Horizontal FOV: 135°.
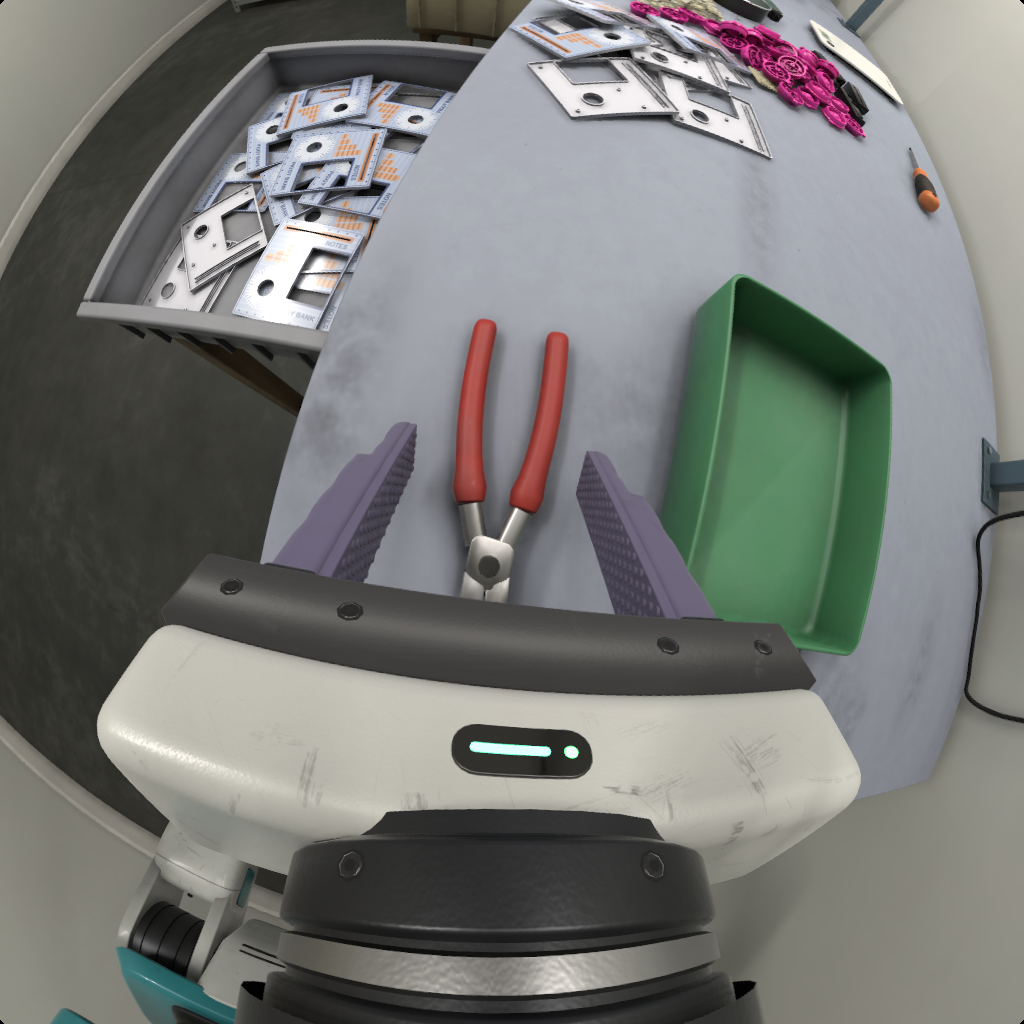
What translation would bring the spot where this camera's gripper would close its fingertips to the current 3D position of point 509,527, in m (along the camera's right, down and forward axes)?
(0.005, 0.033, 0.013)

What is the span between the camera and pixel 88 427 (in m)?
0.851

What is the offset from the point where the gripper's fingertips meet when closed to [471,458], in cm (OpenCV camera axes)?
(-1.4, -0.2, 0.9)

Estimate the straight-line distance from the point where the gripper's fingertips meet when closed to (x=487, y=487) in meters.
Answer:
0.028

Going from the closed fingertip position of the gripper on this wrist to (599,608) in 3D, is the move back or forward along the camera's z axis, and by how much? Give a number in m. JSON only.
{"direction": "forward", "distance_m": 0.030}

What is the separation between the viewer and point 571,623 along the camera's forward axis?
0.257 feet

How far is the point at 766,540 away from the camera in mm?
247

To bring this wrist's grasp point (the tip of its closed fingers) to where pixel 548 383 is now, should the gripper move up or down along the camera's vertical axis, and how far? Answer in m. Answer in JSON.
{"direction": "up", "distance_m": 0.043}

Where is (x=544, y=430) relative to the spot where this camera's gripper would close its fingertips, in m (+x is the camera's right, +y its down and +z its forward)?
(0.023, -0.017, 0.014)

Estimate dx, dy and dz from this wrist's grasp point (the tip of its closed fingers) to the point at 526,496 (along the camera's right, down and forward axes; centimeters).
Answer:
(1.3, 1.7, 1.1)

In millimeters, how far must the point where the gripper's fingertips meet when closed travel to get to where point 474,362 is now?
56

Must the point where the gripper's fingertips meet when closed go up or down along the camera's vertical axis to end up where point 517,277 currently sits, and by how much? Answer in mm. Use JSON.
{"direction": "up", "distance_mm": 115}

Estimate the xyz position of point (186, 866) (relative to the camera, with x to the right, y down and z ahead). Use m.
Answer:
(-0.404, 0.440, 0.299)

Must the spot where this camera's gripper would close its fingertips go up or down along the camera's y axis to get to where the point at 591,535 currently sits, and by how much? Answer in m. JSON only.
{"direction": "down", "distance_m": 0.035}

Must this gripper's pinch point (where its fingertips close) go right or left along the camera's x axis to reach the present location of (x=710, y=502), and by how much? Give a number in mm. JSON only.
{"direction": "right", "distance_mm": 125}

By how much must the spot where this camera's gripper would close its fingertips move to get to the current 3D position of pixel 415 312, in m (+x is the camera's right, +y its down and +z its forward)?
(-0.049, -0.090, 0.021)

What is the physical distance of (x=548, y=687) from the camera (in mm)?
65

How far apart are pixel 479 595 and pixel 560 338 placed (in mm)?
144
